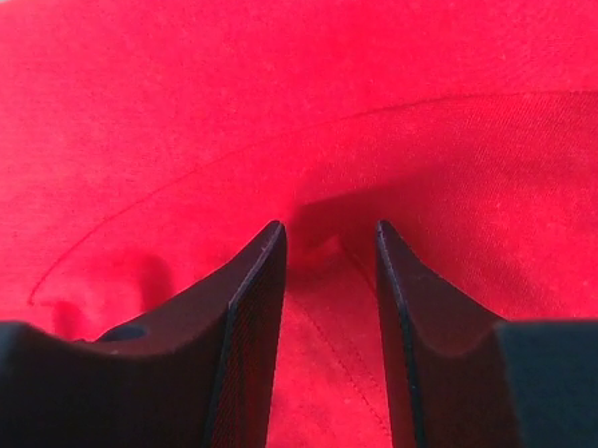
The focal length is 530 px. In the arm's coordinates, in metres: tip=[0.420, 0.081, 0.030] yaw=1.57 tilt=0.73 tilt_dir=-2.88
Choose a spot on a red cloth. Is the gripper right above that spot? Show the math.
Red cloth: pixel (492, 47)
Where the gripper would land: (332, 227)
Offset right in the picture ≈ 0.044 m
Offset up in the picture ≈ 0.051 m
Picture right, in the arm's axes = (cos(yaw), sin(yaw)) = (cos(1.57), sin(1.57)) = (0.001, 1.000)
Picture up, in the arm's axes = (-sin(yaw), cos(yaw)) = (-1.000, 0.001)
Move = offset right · picture right + offset up · picture up = 0.044 · (0.001, 1.000) + 0.051 · (-1.000, 0.001) = (-0.051, 0.044) m
Goal = tip + move = (0.420, 0.081) + (-0.051, 0.044) = (0.369, 0.125) m
Distance to move = √((-0.051)² + 0.044²) = 0.067 m
Lined up (within 0.02 m)? 0.067 ≥ 0.02, so no
